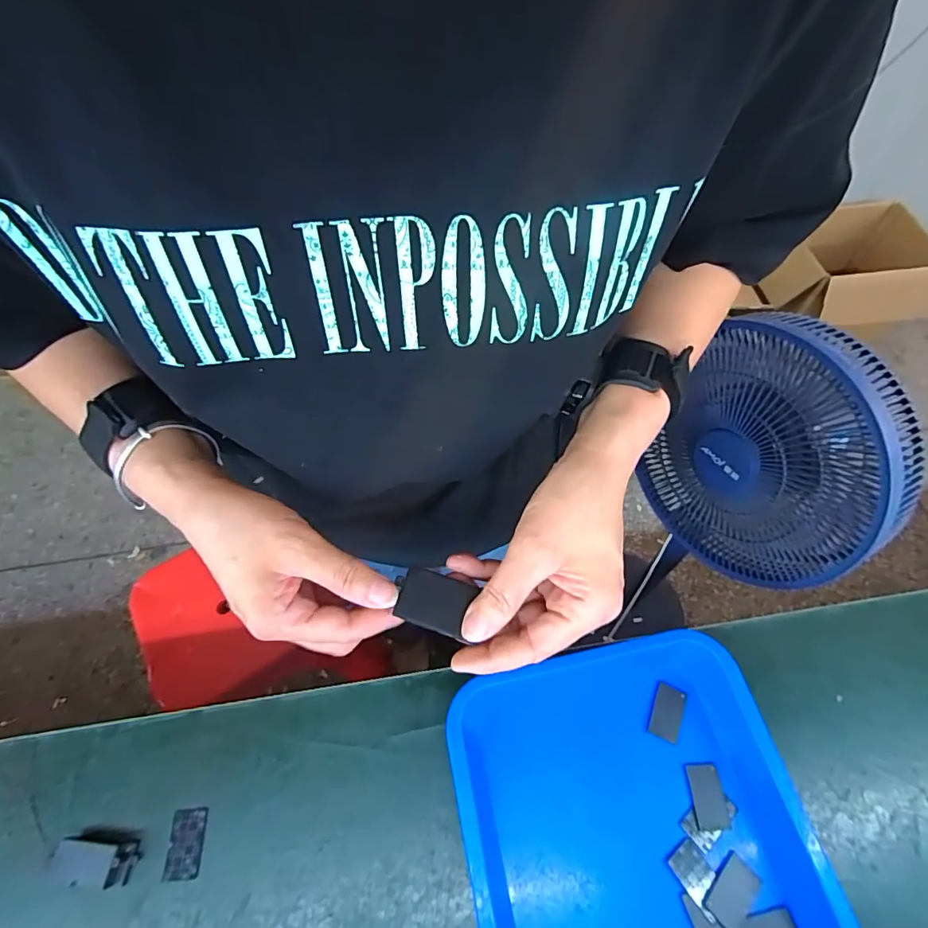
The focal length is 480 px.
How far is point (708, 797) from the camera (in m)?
0.432
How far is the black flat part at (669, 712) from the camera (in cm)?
46.6
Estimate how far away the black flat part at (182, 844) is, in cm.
42.3
